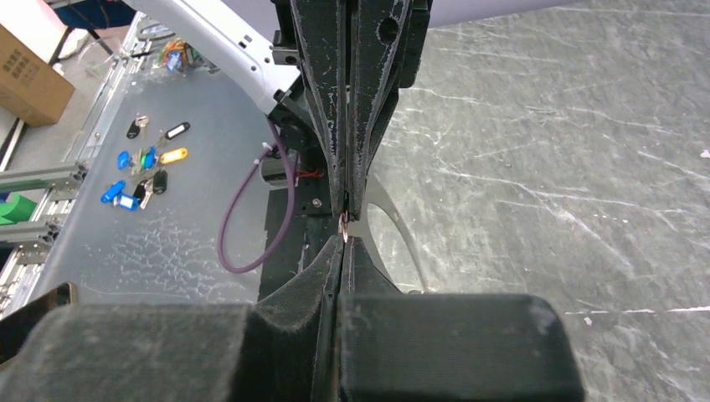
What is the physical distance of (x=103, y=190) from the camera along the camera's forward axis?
0.625m

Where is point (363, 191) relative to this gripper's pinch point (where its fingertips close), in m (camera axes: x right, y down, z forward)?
(0.007, -0.022, 0.014)

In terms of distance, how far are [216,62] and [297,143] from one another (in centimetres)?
12.8

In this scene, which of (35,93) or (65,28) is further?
(65,28)

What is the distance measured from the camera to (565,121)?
49.5 centimetres

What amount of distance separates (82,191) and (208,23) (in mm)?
454

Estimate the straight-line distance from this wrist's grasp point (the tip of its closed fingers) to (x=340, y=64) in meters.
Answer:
0.072

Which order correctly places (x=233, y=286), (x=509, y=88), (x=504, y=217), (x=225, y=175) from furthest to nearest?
(x=225, y=175) → (x=509, y=88) → (x=233, y=286) → (x=504, y=217)

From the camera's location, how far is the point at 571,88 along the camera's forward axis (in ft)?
1.704

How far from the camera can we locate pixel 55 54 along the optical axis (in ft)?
8.412

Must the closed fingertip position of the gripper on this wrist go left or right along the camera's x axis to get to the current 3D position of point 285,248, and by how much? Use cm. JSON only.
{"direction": "left", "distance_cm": 9.6}

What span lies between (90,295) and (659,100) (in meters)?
0.839

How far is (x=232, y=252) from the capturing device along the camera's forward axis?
19.90 inches

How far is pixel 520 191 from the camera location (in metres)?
0.460

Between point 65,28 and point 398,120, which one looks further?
point 65,28

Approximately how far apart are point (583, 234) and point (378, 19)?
15.42 inches

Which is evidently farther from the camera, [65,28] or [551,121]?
[65,28]

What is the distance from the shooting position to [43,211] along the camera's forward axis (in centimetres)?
63.7

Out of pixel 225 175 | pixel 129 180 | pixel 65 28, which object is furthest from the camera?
pixel 65 28

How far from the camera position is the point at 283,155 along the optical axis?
1.598ft

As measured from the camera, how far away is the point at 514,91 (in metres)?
0.539

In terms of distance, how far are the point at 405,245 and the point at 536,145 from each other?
0.736 ft

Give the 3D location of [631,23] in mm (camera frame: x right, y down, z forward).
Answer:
(417, -272, 555)

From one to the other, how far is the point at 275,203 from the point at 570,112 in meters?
0.434

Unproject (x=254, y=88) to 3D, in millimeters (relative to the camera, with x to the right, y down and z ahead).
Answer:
(-122, -125, 410)

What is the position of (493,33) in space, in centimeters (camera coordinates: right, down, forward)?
(22.3, -28.1, 61.0)

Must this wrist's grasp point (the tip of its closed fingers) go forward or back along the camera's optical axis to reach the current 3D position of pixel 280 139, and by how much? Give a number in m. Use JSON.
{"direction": "forward", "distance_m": 0.314}
